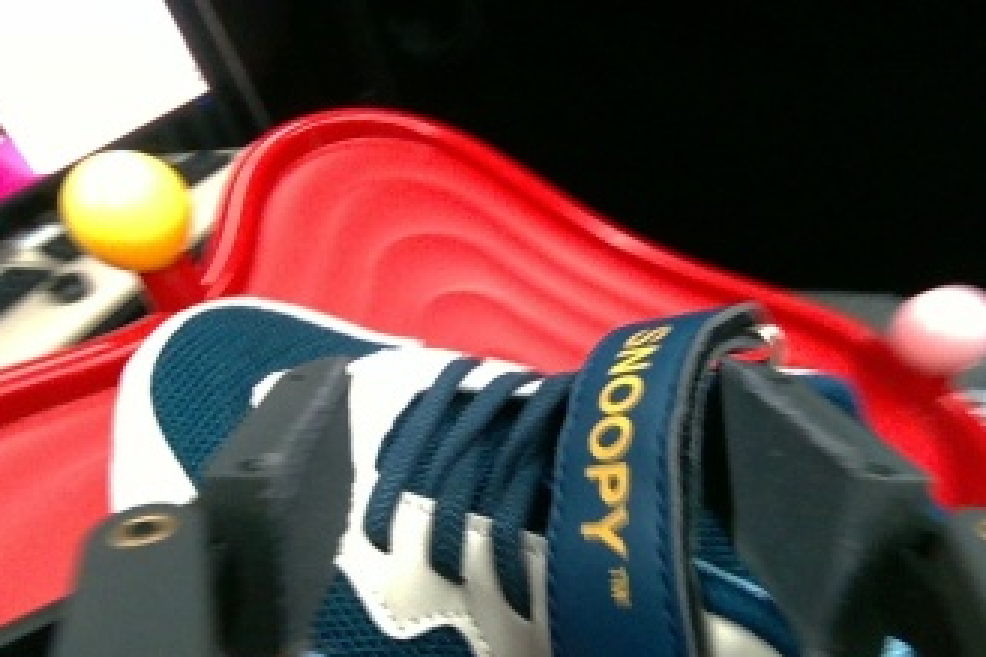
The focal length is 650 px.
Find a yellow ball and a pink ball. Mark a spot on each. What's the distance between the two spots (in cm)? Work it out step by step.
Yellow ball: pixel (124, 211), depth ~ 16.8 cm
Pink ball: pixel (942, 325), depth ~ 22.7 cm
Offset in the image plane ~ 25.7 cm
Depth offset = 22.7 - 16.8 = 5.9 cm
Total distance = sqrt(offset in the image plane**2 + depth offset**2) = sqrt(25.7**2 + 5.9**2) = 26.4 cm
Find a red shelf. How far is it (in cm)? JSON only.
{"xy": [439, 226], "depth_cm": 26.4}
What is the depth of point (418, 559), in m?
0.11
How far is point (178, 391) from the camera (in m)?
0.14
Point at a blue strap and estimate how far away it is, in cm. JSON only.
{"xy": [618, 463], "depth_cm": 9.7}
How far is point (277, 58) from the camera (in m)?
1.51
